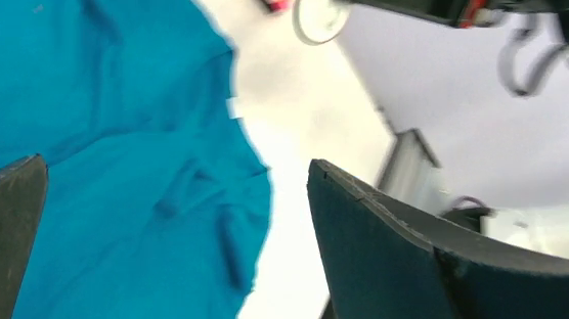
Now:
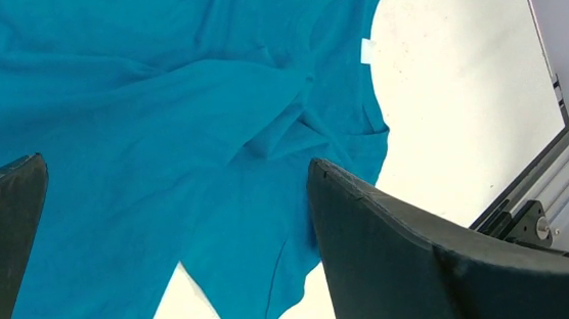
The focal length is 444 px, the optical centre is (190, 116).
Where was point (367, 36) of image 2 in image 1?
[230, 95]
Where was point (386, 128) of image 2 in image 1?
[267, 167]
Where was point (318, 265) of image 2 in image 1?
[246, 304]
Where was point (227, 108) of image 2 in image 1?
[133, 176]
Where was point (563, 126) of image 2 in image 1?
[395, 140]
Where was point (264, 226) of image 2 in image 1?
[189, 278]
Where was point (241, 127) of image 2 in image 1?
[149, 189]
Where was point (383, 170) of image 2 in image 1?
[274, 204]
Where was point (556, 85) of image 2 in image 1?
[380, 109]
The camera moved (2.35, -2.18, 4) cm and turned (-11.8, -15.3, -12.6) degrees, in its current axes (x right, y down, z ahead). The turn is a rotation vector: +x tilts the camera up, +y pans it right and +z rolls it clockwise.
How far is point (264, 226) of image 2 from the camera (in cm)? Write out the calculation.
Match in image 1: (189, 278)
Lens distortion: small
Without the rotation = (189, 278) rotated by (11.8, 15.3, 12.6) degrees = (282, 192)
Shift in y = 192 - 226 = -34 px
Pixels from centre = 192 - 116 = 76 px
Depth = (focal length * move down - pixels from centre * move ahead) / shift = (444 * (-2.18) - 76 * 4) / (-34) = (-967.92 - 304) / (-34) = -1271.92 / (-34) = 37.4 cm
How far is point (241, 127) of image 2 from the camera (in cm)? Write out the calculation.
Match in image 1: (149, 189)
Lens distortion: small
Without the rotation = (149, 189) rotated by (11.8, 15.3, 12.6) degrees = (263, 100)
Shift in y = 100 - 127 = -27 px
Pixels from centre = 100 - 116 = -16 px
Depth = (focal length * move down - pixels from centre * move ahead) / shift = (444 * (-2.18) - (-16) * 4) / (-27) = (-967.92 - (-64)) / (-27) = -903.92 / (-27) = 33.5 cm
